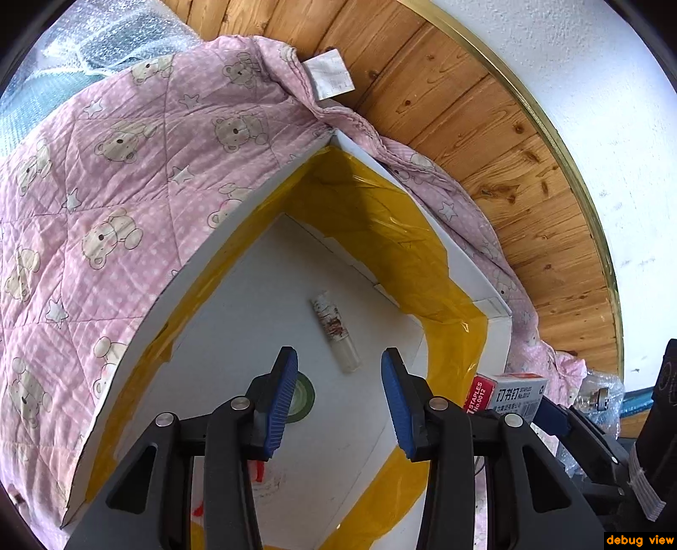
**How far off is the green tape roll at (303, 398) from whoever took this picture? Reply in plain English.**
The estimated depth of the green tape roll at (303, 398) from the camera is 210 mm.

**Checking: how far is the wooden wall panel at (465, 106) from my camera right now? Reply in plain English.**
The camera sees the wooden wall panel at (465, 106) at a depth of 225 mm.

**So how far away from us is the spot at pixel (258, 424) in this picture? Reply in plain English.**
Along the camera's viewing axis, the spot at pixel (258, 424) is 70 mm out.

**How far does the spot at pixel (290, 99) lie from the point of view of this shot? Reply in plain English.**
Relative to the camera, the spot at pixel (290, 99) sits at a depth of 278 mm.

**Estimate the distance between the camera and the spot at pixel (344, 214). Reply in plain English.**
The estimated depth of the spot at pixel (344, 214) from the camera is 211 mm.

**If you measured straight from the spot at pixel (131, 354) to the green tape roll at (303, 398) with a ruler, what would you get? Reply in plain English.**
The distance separating the spot at pixel (131, 354) and the green tape roll at (303, 398) is roughly 155 mm.

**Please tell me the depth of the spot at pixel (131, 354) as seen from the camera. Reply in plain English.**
The picture puts the spot at pixel (131, 354) at a depth of 83 mm.

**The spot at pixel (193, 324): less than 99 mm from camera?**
Nope.

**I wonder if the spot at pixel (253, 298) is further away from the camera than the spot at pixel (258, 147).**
Nope.

